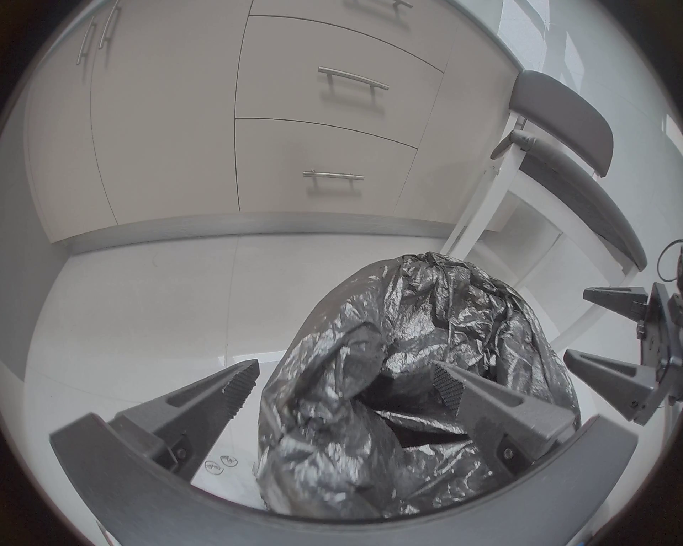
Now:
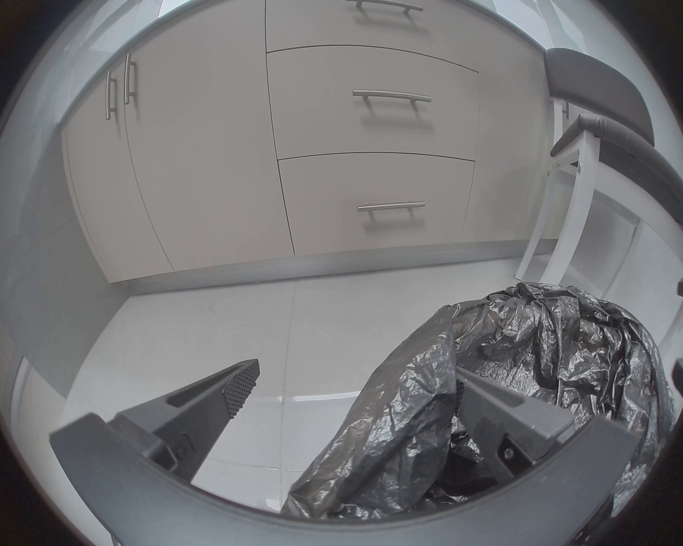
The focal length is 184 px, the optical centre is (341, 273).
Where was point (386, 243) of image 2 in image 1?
[326, 208]
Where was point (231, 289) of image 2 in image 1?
[173, 244]
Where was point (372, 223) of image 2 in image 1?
[315, 188]
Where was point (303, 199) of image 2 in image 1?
[253, 159]
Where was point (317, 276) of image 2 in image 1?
[259, 234]
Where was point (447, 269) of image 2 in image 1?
[379, 239]
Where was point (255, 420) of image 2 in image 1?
[203, 363]
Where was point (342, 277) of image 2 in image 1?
[282, 236]
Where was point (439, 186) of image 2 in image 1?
[380, 164]
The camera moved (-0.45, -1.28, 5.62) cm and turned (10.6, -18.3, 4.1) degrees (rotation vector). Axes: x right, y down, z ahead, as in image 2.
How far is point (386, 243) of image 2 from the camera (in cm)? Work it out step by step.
Match in image 1: (326, 208)
Lens distortion: small
With the camera's turn undone = (326, 208) rotated by (-10.6, 18.3, -4.1) degrees = (382, 243)
Disparity in x = 382 − 386 = -4 px, too small to triangulate
Depth ≈ 45.0 cm
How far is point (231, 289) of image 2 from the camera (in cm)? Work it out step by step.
Match in image 1: (173, 244)
Lens distortion: too large to triangulate
Depth ≈ 52.5 cm
